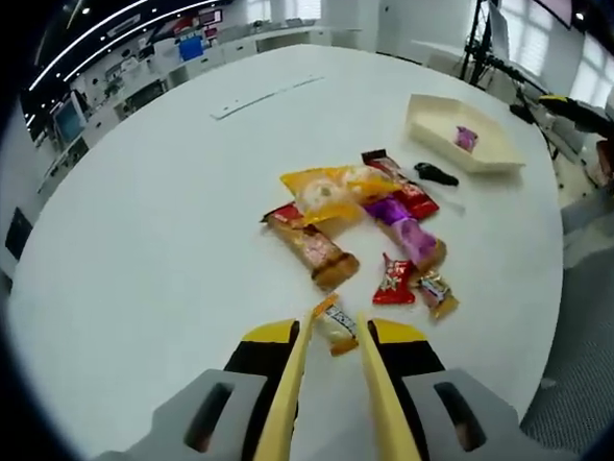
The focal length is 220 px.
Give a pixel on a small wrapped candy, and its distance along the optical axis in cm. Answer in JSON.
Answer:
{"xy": [337, 325], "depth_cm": 13.6}

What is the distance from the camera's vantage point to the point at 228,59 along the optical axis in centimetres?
162.8

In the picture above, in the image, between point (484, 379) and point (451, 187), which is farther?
point (451, 187)

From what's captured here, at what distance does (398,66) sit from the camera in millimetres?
532

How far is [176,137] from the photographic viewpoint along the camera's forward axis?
1.112 ft

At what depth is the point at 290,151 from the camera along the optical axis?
261 millimetres

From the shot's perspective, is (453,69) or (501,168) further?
(453,69)

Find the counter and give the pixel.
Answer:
[138, 241]

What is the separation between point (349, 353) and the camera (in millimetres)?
133

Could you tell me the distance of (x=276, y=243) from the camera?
18.7 cm

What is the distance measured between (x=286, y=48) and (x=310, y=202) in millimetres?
1069

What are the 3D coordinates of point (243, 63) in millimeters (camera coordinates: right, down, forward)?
(-280, -667, 675)

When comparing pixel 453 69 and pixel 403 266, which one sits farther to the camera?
pixel 453 69

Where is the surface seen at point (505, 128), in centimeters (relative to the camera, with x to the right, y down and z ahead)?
(43.2, -22.9, 29.8)

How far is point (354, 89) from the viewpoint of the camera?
0.381 metres

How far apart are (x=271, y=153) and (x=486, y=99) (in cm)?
65.8

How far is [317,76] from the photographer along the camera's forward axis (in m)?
0.446

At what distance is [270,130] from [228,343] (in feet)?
0.906

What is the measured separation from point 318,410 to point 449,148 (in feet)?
0.977
